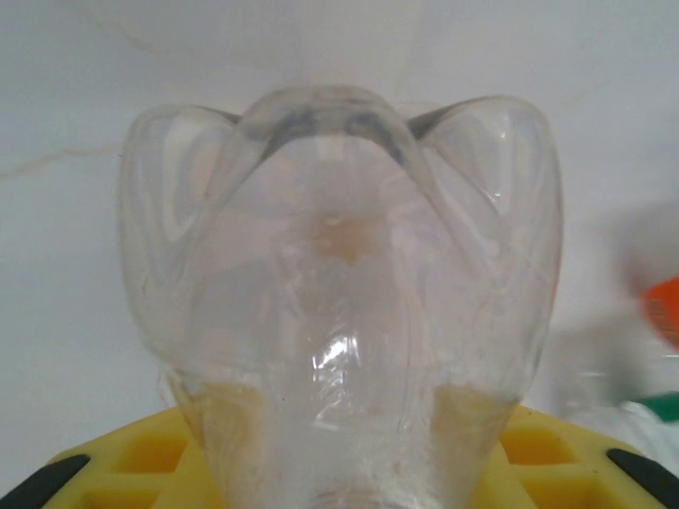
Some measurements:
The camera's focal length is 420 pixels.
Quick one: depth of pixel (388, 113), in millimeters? 190 mm
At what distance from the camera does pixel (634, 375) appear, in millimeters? 199 mm
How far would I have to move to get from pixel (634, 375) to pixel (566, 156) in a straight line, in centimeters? 11.1 cm
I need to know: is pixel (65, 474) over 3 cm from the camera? yes
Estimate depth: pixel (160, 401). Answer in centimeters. 20.5 cm
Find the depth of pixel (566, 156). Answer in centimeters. 19.1 cm
